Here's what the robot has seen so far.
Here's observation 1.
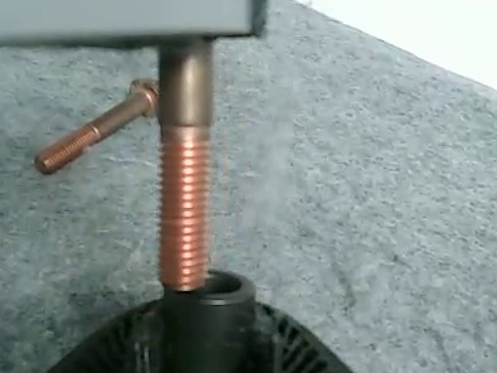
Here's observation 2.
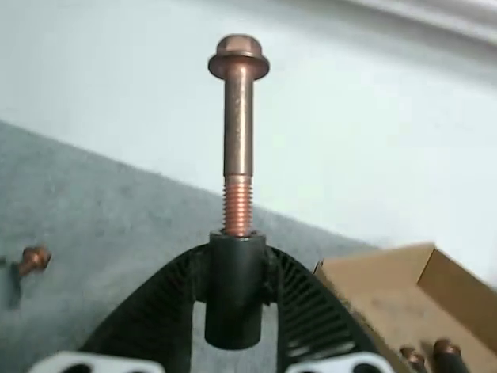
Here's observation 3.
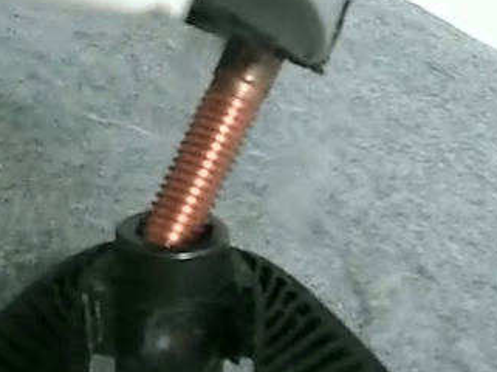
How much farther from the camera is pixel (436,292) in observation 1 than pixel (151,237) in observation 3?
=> 13 centimeters
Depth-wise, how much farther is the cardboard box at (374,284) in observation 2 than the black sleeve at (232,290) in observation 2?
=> approx. 23 centimeters
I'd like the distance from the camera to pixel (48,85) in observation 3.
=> approx. 25 centimeters
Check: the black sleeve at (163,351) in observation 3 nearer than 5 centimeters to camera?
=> no
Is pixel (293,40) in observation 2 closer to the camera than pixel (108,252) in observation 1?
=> no
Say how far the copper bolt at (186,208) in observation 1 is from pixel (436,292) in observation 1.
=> approx. 16 centimeters
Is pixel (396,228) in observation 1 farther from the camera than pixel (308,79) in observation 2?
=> no
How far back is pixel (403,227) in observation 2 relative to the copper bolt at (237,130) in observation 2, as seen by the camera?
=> approx. 30 centimeters
